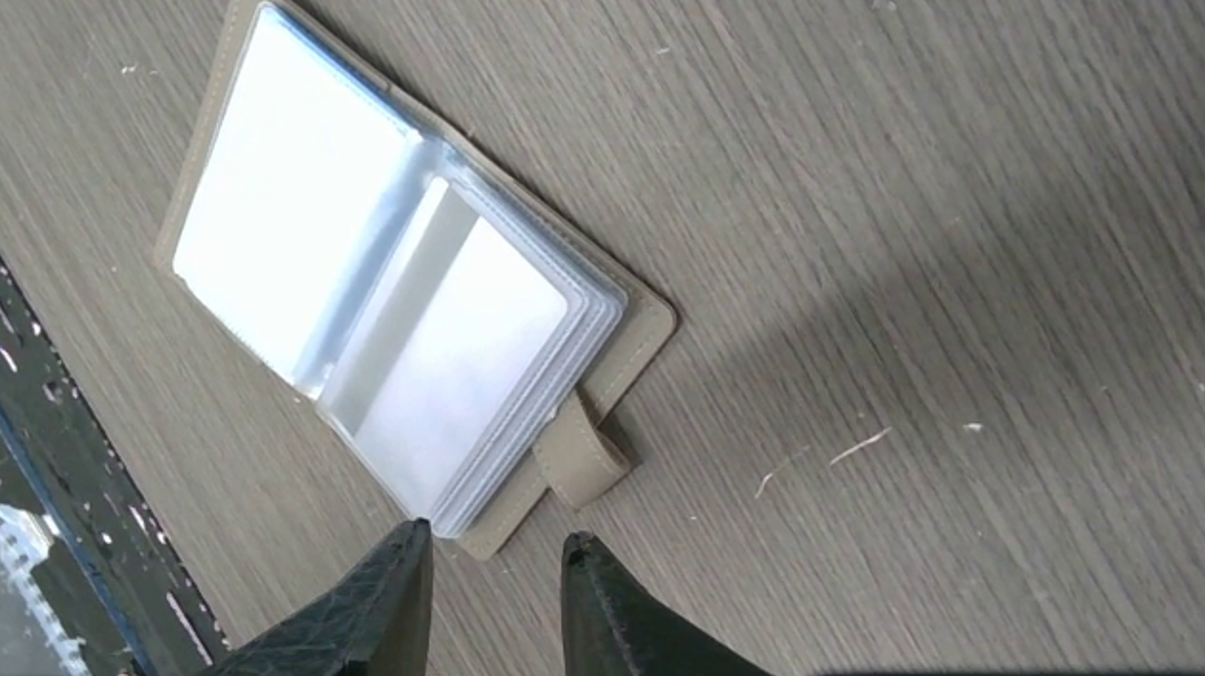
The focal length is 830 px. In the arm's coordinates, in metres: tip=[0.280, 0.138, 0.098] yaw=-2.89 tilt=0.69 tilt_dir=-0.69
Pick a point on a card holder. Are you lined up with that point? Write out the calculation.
Card holder: pixel (386, 269)
Where the gripper would land, going straight down: (642, 415)
Gap right in the picture ≈ -0.075 m
Gap up in the picture ≈ 0.037 m
Picture right, in the arm's axes = (cos(yaw), sin(yaw)) = (cos(-2.89), sin(-2.89)) = (-0.969, -0.249)
Picture up, in the arm's axes = (-sin(yaw), cos(yaw)) = (0.249, -0.969)
Move = gap right * picture right + gap up * picture up = -0.075 * (-0.969, -0.249) + 0.037 * (0.249, -0.969) = (0.082, -0.017) m
Target = tip + move = (0.280, 0.138) + (0.082, -0.017) = (0.362, 0.121) m
Length of the move = sqrt(0.082^2 + (-0.017)^2) = 0.084 m
Lined up (within 0.02 m)? 0.084 >= 0.02, so no
